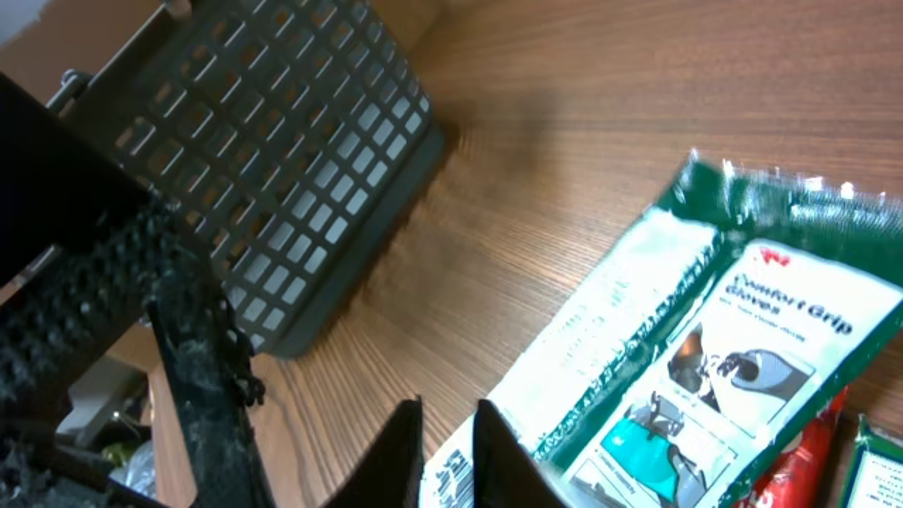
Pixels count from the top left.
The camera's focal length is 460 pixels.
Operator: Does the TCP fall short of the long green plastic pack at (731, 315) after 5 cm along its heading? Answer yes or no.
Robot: Yes.
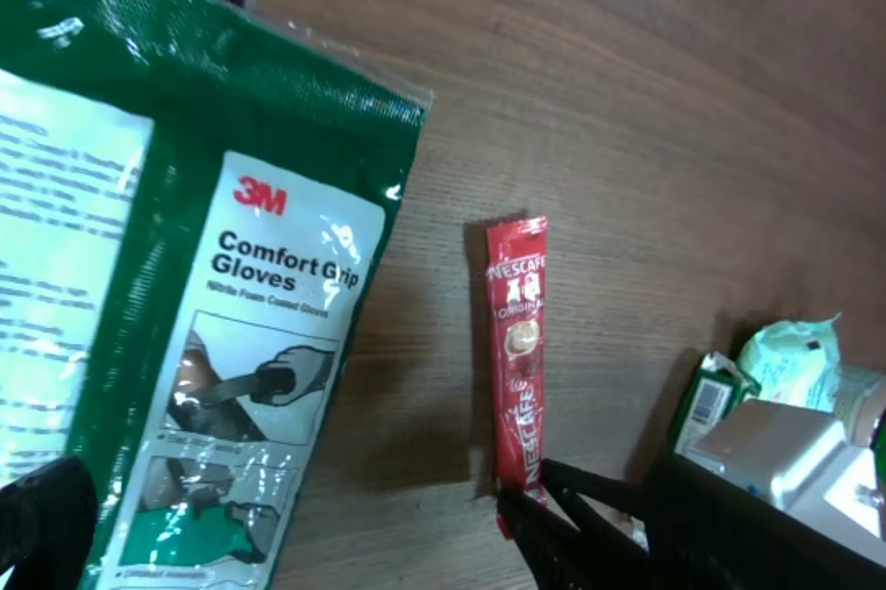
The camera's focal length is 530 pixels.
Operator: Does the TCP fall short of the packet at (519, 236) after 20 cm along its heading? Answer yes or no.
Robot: No.
